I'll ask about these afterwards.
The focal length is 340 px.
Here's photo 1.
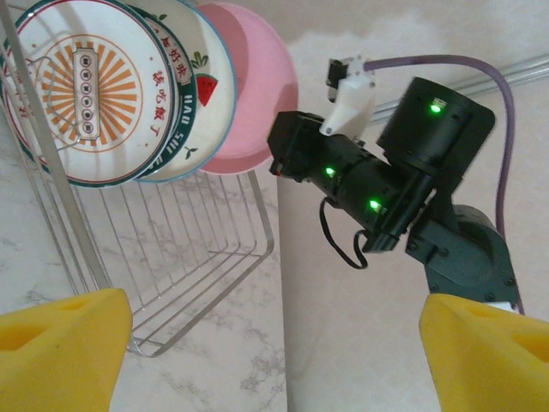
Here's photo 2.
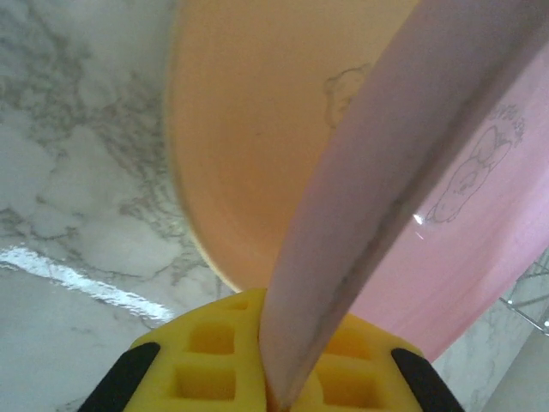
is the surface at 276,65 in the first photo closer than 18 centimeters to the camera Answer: nope
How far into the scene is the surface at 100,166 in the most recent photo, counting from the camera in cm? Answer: about 12 centimeters
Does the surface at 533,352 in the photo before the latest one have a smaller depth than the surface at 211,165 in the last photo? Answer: yep
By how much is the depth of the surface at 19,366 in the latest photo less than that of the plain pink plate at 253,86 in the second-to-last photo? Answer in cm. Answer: 28 centimeters
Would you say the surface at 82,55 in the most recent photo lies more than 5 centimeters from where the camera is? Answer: yep
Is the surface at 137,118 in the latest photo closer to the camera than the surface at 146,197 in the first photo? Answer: yep
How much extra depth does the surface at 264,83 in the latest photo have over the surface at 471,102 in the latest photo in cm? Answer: about 10 centimeters
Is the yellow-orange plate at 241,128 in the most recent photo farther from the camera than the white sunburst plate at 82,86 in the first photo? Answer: nope
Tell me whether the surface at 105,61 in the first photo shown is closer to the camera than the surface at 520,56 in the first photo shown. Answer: yep
